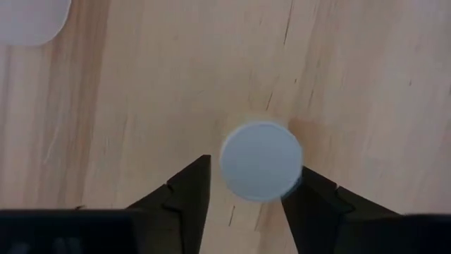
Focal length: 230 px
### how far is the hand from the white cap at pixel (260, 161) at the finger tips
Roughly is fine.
About 4 cm.

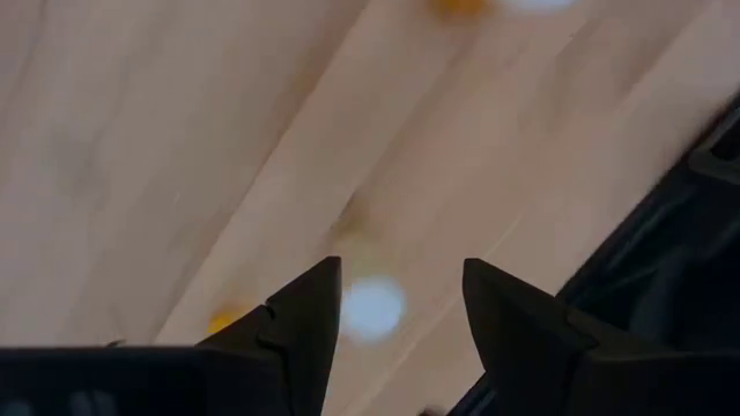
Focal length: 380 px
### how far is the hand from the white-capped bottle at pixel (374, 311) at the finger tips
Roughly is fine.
About 14 cm.

